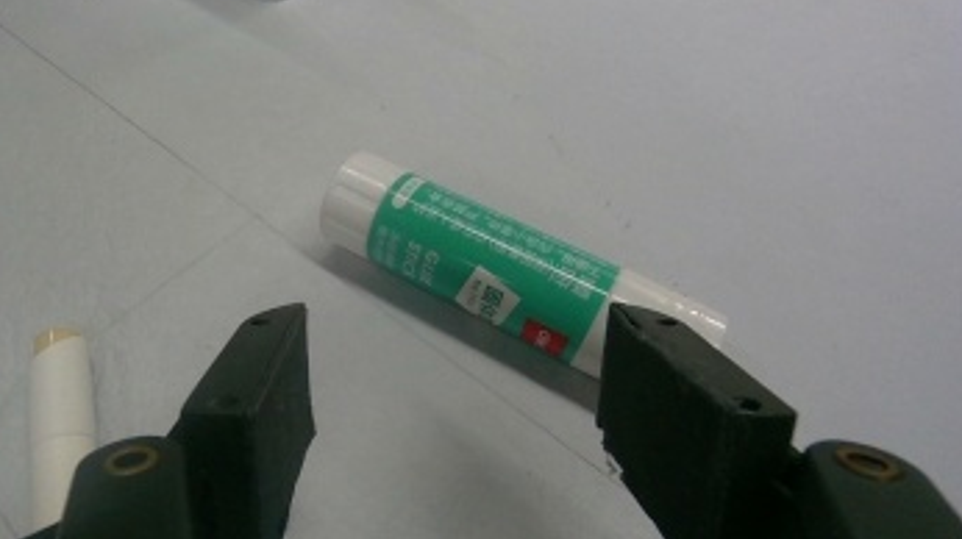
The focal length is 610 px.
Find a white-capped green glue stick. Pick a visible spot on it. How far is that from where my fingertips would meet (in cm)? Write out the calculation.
Where the fingertips would meet: pixel (449, 362), depth ≈ 11.2 cm
White-capped green glue stick: pixel (535, 284), depth ≈ 13.6 cm
Ahead = object depth - fingertip depth = 13.6 - 11.2 = 2.4 cm
Right of the fingertips ≈ 2.1 cm
Down from the fingertips ≈ -1.6 cm
Straight-line distance = √(ahead² + right² + down²) = √(2.4² + 2.1² + (-1.6)²) = 3.6 cm
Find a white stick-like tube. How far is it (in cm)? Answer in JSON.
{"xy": [62, 370], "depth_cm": 13.1}
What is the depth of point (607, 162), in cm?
19.2
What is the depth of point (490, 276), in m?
0.14
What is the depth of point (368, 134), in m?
0.19
